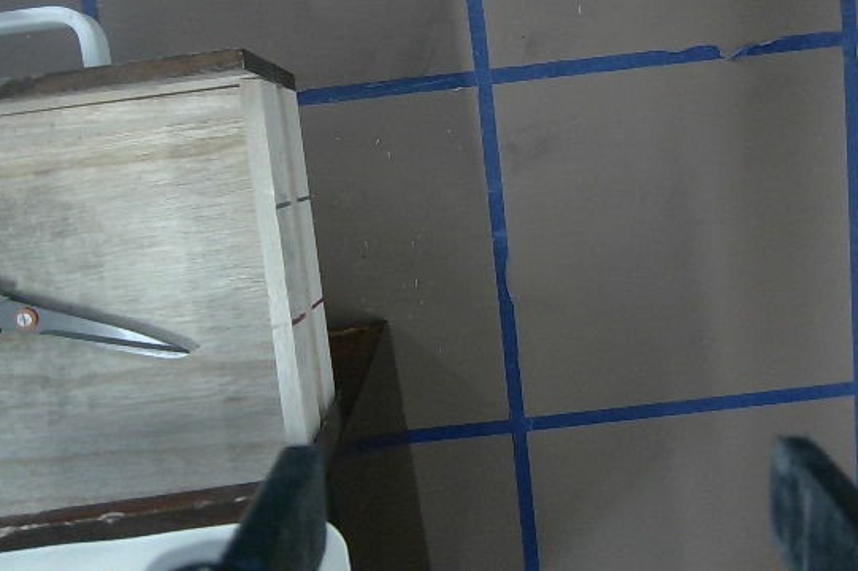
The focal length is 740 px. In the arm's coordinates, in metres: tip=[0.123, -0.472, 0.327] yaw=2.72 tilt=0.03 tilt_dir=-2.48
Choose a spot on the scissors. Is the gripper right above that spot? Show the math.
Scissors: pixel (2, 313)
Where the gripper would land: (502, 242)
Gap right in the image ~ -0.250 m
Gap up in the image ~ -0.010 m
Image right, in the arm's axes = (cos(yaw), sin(yaw)) = (cos(2.72), sin(2.72)) = (-0.912, 0.409)
Image up, in the arm's axes = (-sin(yaw), cos(yaw)) = (-0.409, -0.912)
Move = gap right * image right + gap up * image up = -0.250 * (-0.912, 0.409) + (-0.010) * (-0.409, -0.912) = (0.232, -0.093) m
Goal = tip + move = (0.123, -0.472) + (0.232, -0.093) = (0.355, -0.565) m
Length of the move = sqrt(0.232**2 + (-0.093)**2) = 0.250 m
Lined up (within 0.02 m)? 0.250 >= 0.02, so no
